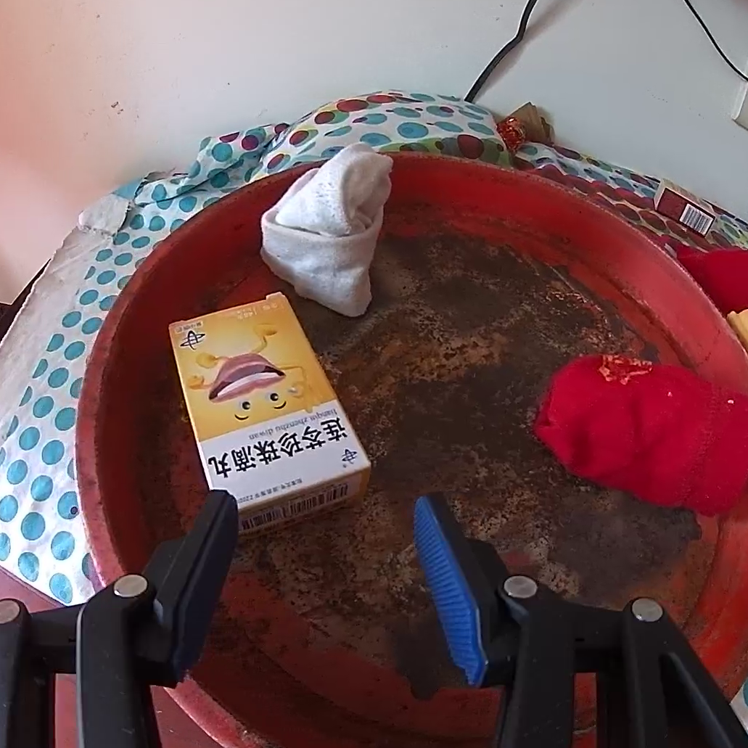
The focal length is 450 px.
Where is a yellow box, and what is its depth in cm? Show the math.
Pixel: (277, 437)
Endpoints: (195, 434), (333, 390)
Span in the image = √((333 − 195)² + (434 − 390)²) = 145 px
Physical span ≈ 5.0 cm
Depth = focal length × physical span ÷ span in the image = 450 × 5.0 ÷ 145 = 15.5 cm
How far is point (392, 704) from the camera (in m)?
0.117
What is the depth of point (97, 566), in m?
0.108
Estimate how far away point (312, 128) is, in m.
0.343
